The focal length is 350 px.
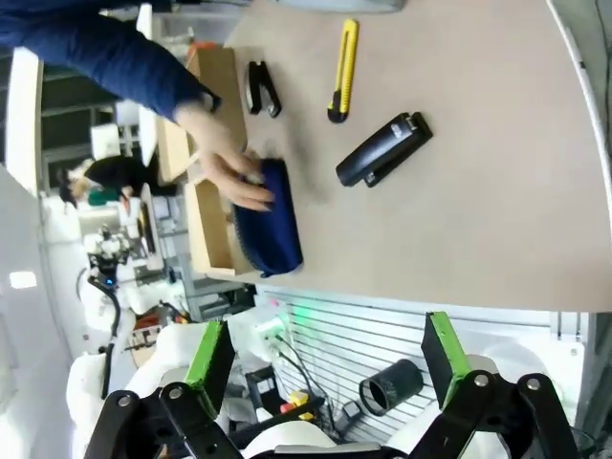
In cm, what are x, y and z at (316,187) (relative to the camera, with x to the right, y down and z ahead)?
(1.8, -7.7, 54.7)

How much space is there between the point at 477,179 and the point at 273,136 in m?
0.420

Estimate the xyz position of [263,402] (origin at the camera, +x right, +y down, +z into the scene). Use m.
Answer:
(-0.291, 1.142, 2.214)

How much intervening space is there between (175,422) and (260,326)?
0.980 meters

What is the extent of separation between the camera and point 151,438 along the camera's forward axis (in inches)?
3.60

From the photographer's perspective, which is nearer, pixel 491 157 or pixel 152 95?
pixel 491 157

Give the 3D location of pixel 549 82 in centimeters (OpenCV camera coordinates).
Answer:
(20.5, -12.9, 22.1)

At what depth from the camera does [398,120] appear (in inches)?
13.36

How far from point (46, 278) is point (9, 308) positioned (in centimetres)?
204.1

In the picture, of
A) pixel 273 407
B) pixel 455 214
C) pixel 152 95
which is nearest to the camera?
pixel 455 214

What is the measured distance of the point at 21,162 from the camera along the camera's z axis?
167.91 inches

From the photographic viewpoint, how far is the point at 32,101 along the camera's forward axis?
13.696 feet

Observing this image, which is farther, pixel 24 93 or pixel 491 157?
pixel 24 93

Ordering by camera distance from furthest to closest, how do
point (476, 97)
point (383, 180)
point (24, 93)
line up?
point (24, 93) > point (383, 180) > point (476, 97)

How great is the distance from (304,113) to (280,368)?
0.914 metres

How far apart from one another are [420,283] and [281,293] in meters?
0.704

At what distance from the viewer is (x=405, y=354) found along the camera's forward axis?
638 mm

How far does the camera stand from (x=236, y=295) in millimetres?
3018

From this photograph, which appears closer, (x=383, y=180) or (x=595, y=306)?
(x=595, y=306)

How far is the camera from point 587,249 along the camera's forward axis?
0.732 ft

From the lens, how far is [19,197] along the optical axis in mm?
3700

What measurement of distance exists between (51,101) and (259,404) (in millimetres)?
5656

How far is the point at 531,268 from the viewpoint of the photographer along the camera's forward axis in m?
0.274
